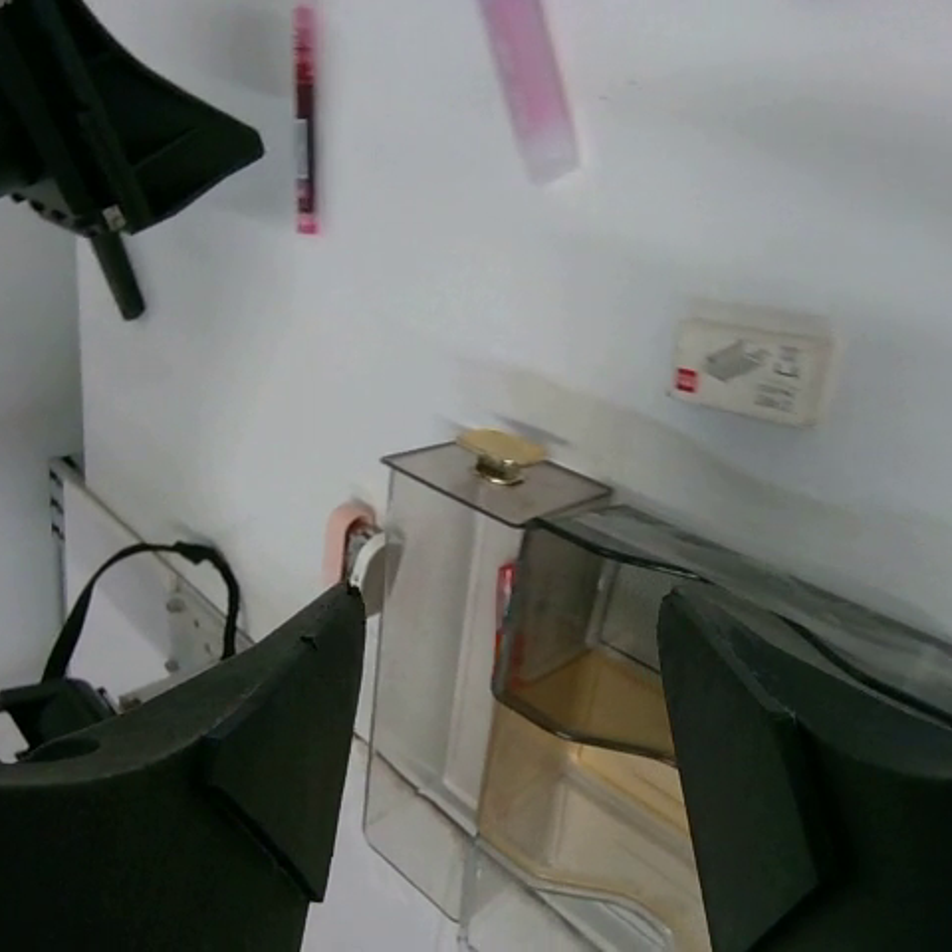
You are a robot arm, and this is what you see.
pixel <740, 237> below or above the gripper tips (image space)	above
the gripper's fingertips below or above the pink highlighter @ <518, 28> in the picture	below
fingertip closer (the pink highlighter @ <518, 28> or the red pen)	the pink highlighter
